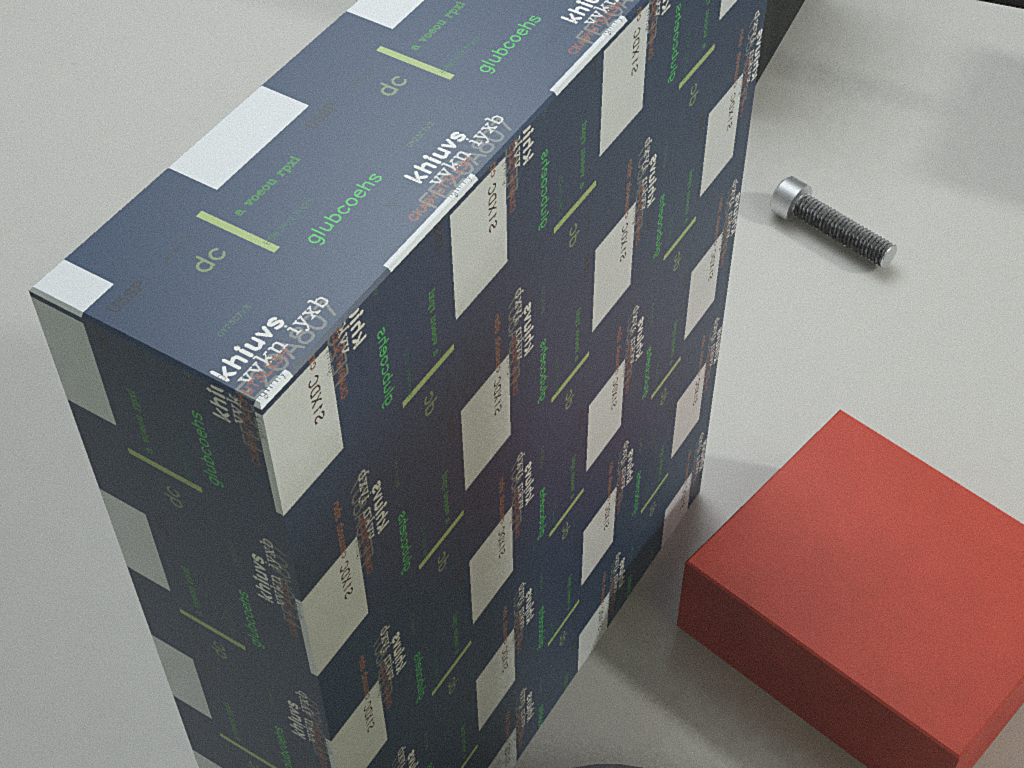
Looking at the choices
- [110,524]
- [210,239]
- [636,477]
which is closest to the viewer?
[210,239]

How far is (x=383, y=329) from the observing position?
31.1 cm

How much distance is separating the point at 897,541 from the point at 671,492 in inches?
3.25

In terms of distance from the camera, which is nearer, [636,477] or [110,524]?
[636,477]

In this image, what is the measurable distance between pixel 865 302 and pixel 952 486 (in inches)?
5.45

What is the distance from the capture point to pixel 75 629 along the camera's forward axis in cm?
57.5

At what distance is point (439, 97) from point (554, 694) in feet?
0.889

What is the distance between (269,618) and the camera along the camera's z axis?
1.138 ft

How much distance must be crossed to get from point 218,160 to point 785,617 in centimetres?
28.2

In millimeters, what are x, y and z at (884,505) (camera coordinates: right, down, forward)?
(133, 43, 554)

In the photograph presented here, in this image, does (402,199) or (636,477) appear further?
(636,477)

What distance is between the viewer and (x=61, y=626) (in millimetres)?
576

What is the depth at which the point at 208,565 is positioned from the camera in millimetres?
346

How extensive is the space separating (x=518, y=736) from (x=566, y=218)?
0.222m

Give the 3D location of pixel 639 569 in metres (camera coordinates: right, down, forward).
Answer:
(0.047, 0.069, 0.578)

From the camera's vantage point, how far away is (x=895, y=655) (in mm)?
515

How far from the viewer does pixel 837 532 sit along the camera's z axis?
1.795 ft

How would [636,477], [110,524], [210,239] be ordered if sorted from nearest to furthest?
[210,239]
[636,477]
[110,524]

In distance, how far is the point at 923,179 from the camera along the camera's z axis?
0.728 m

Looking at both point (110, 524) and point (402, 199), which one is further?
point (110, 524)

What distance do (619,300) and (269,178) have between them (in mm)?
138

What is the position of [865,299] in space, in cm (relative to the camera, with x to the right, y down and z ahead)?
(15.4, -3.7, 67.9)

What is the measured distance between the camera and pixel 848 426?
57.8 centimetres
